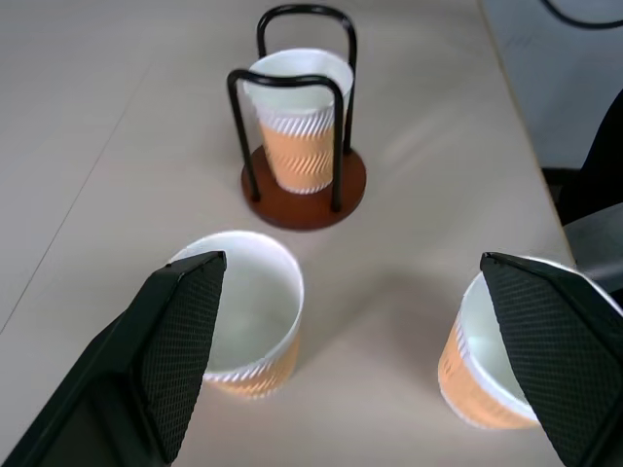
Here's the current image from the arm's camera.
How big is the depth gap between pixel (138, 177) and pixel (495, 285)?
[A] 133 mm
[B] 72 mm
[C] 245 mm
[D] 39 mm
[C] 245 mm

What's the camera's distance to pixel (505, 305)?
[A] 94 mm
[B] 57 mm
[A] 94 mm

How far is pixel (505, 305) away from pixel (600, 270)?
[A] 1781 mm
[B] 469 mm
[C] 914 mm
[D] 241 mm
[B] 469 mm

Depth check: which is nearer the camera, pixel (286, 148) or pixel (86, 195)?
[A] pixel (286, 148)
[B] pixel (86, 195)
[A] pixel (286, 148)

I want to know how far pixel (281, 188) is from pixel (286, 148).
[A] 31 mm
[B] 58 mm
[B] 58 mm

